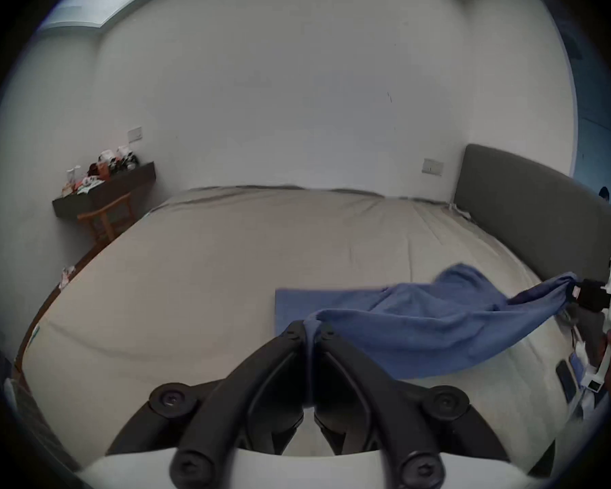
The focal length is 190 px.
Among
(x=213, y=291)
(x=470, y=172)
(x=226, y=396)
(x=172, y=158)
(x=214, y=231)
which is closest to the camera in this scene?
(x=226, y=396)

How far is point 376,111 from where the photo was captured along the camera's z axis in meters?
0.919

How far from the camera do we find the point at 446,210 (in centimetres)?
107.8

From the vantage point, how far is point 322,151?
3.518 ft

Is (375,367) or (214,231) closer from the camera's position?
(375,367)

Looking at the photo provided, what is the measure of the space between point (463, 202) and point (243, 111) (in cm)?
155.5

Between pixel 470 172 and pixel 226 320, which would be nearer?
pixel 226 320

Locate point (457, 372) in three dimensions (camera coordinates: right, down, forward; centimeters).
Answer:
(28.3, 24.5, 23.4)

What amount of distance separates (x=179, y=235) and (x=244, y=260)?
13.26 inches

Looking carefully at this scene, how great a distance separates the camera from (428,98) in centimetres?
82.5

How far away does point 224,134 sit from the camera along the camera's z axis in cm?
100.7

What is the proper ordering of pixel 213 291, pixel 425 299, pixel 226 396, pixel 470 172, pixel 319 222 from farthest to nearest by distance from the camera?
1. pixel 470 172
2. pixel 319 222
3. pixel 213 291
4. pixel 425 299
5. pixel 226 396

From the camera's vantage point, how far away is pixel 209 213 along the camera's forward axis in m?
0.820

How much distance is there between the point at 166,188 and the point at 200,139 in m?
0.491

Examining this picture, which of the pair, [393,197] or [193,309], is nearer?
[193,309]

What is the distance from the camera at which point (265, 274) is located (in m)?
0.503

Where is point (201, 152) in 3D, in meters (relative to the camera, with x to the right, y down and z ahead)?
(-0.685, -0.599, 1.063)

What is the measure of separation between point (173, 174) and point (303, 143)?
37.46 inches

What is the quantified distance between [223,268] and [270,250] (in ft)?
0.518

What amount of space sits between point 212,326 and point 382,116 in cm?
127.8

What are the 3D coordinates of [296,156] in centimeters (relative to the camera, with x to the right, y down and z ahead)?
(-5.9, -53.0, 109.4)

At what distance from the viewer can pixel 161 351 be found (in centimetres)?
27.3

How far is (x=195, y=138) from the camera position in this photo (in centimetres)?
100.8
